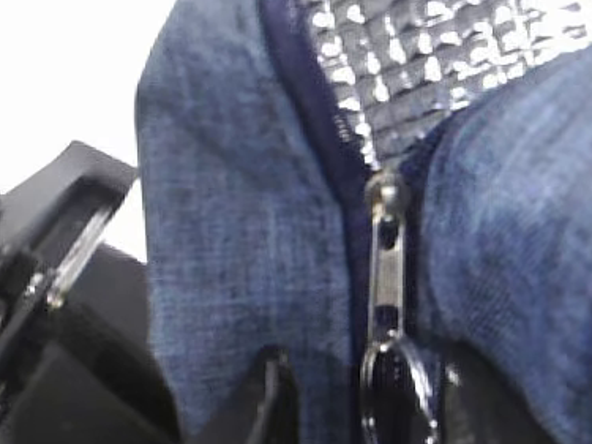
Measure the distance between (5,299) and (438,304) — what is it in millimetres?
106

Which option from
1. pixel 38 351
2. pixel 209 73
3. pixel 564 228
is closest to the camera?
pixel 564 228

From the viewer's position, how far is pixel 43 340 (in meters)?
0.17

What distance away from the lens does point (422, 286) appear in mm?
111

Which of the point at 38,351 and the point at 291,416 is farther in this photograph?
the point at 38,351

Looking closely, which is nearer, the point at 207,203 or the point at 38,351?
the point at 207,203

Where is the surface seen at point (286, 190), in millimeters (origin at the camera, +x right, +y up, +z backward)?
(-1, 5, -114)

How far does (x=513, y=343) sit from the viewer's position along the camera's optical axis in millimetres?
92

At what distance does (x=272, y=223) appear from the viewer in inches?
4.63

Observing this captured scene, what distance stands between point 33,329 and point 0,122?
0.35m

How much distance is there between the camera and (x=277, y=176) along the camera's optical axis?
0.371ft

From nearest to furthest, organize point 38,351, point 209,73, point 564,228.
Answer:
point 564,228 → point 209,73 → point 38,351

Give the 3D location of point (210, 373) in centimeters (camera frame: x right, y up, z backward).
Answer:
(-1.4, -2.5, -13.1)

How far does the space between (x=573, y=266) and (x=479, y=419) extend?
0.03 meters

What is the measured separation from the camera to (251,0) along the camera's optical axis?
0.302ft

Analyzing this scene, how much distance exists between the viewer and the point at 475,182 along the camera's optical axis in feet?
0.31

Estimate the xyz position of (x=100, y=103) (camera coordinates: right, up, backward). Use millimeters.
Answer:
(-120, 73, -494)

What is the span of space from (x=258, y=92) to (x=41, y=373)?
3.69 inches

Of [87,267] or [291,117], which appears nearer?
[291,117]

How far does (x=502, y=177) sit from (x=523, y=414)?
2.9 centimetres

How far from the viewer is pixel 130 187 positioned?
207 millimetres

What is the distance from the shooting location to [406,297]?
115mm

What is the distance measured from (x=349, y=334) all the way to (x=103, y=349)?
0.08m
